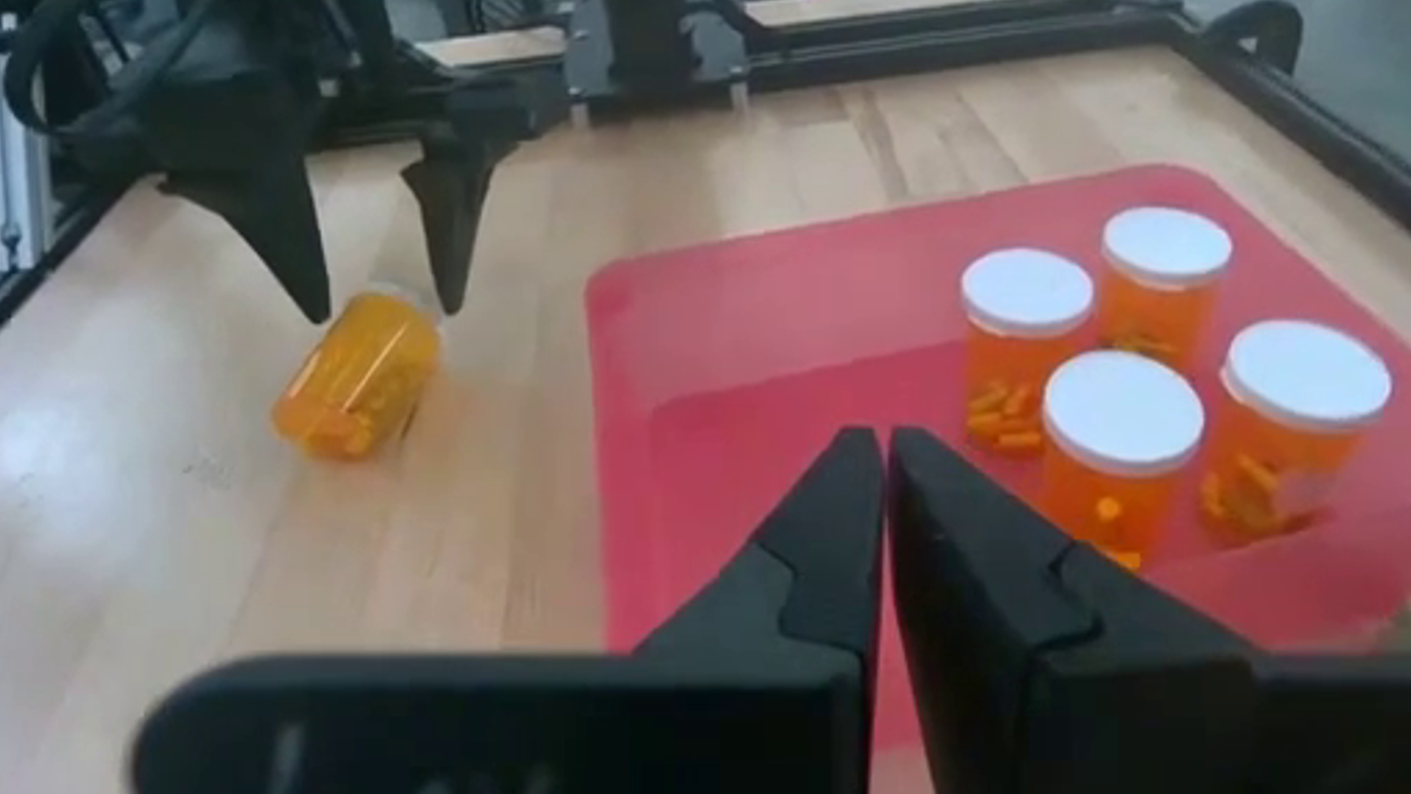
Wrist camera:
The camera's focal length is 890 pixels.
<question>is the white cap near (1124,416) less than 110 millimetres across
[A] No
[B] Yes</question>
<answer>[B]</answer>
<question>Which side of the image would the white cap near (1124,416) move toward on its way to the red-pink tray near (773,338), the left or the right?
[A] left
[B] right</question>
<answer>[A]</answer>
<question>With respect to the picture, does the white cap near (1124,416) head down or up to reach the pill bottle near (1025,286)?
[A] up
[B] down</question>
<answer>[A]</answer>
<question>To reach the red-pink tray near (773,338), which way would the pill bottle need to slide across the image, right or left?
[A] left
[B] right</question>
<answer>[A]</answer>
